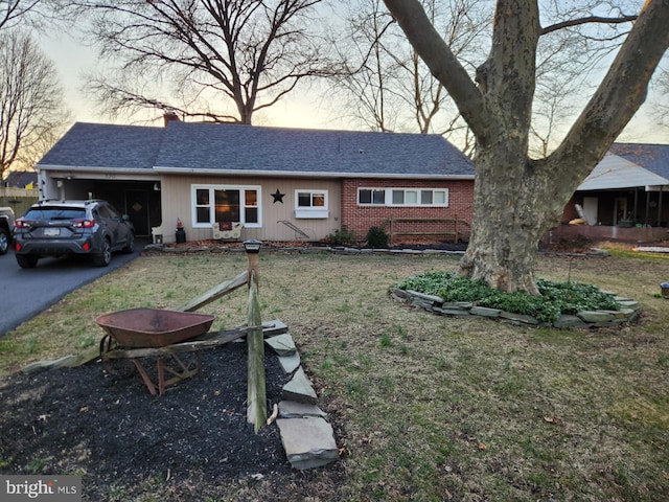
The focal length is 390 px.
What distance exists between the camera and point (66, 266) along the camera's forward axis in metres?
9.73

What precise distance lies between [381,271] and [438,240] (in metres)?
6.60

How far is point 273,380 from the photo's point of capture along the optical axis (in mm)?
3270

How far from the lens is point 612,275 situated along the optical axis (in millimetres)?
9578

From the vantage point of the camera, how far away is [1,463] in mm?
2273

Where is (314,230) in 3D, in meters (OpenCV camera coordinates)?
(-0.79, -0.79, 15.09)

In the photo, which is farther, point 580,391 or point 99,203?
point 99,203

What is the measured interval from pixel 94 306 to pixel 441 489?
5778mm

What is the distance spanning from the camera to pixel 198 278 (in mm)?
8359

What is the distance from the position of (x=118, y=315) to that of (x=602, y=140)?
20.4 feet

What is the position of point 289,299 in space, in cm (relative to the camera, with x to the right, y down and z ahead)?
(-76, 81, 655)

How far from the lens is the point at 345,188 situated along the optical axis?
48.9ft

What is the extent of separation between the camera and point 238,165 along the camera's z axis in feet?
46.2

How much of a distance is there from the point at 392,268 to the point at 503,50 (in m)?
5.64

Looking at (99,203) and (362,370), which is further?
(99,203)

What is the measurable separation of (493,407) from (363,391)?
3.42 feet

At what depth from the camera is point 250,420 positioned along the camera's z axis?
2643 mm

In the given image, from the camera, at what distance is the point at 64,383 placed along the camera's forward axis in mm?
3115

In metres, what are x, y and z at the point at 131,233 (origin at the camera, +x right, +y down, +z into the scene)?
(-6.34, -0.54, 12.22)

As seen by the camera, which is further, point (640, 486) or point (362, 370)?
point (362, 370)

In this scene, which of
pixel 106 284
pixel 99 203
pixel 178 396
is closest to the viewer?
pixel 178 396

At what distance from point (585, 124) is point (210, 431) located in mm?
5915

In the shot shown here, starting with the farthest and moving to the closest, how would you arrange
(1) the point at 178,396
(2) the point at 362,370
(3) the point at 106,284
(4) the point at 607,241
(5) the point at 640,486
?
(4) the point at 607,241
(3) the point at 106,284
(2) the point at 362,370
(1) the point at 178,396
(5) the point at 640,486
